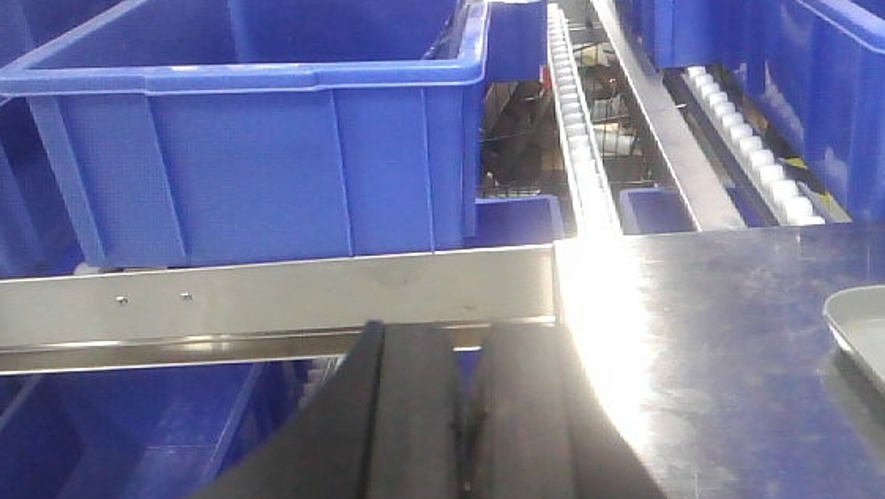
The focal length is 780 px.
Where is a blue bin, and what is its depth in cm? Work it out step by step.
Position in the image: (257, 111)
Endpoints: (35, 116), (479, 103)
Size in pixels = √((479 - 35)² + (116 - 103)²) = 444 px
Real size ≈ 31.9 cm
Depth = focal length × real size / size in pixels = 780 × 31.9 / 444 = 56.0 cm
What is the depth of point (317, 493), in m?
0.08
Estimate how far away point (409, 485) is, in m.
0.08
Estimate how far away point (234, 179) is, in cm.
59.1
